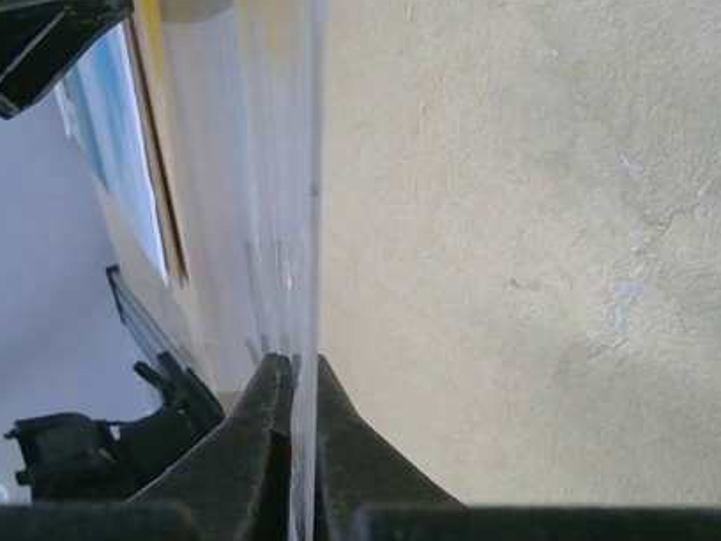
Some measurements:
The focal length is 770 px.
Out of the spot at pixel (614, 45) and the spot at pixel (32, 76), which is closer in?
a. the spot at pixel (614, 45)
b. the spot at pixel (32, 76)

a

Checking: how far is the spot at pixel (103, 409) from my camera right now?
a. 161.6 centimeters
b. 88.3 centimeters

b

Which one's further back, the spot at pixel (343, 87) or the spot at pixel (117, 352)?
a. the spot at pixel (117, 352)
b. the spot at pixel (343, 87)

a

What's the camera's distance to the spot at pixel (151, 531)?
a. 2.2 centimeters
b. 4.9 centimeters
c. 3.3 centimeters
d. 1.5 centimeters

c

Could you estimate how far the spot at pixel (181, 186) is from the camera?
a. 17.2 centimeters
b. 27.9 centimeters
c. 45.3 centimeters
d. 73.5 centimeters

c

